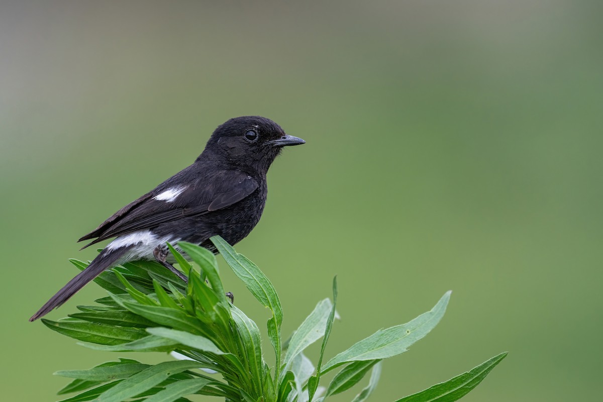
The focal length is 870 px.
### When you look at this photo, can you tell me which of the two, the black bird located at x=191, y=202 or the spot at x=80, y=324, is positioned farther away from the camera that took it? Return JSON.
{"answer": "black bird located at x=191, y=202"}

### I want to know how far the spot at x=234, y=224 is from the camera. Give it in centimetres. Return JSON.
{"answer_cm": 35.3}

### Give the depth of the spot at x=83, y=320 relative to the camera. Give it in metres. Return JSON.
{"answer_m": 0.228}

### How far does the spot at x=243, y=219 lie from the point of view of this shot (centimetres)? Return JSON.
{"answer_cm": 35.6}

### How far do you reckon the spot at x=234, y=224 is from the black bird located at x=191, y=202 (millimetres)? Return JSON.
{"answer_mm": 20}

